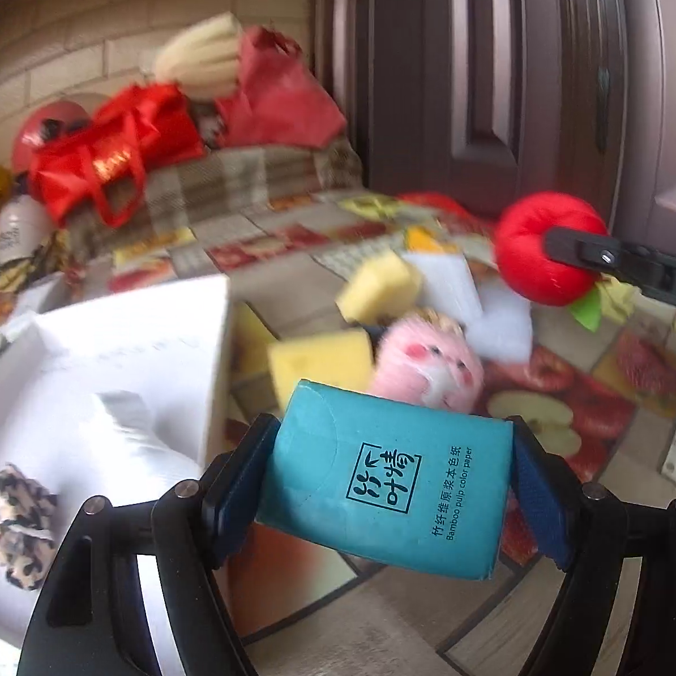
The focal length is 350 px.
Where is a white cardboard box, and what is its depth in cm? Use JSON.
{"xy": [155, 343], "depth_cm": 26.3}
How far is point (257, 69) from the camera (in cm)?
57.2
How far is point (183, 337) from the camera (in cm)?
27.2
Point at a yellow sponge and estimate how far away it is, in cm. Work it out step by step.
Location: (385, 287)
Endpoints: (359, 322), (405, 261)
Size in pixels = √((405 − 359)² + (322 − 261)²) = 76 px
Actual size ≈ 5.6 cm
Distance = focal length × actual size / size in pixels = 350 × 5.6 / 76 = 25.8 cm
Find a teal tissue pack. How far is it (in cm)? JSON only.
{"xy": [366, 476], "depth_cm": 9.1}
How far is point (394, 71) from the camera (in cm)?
73.4
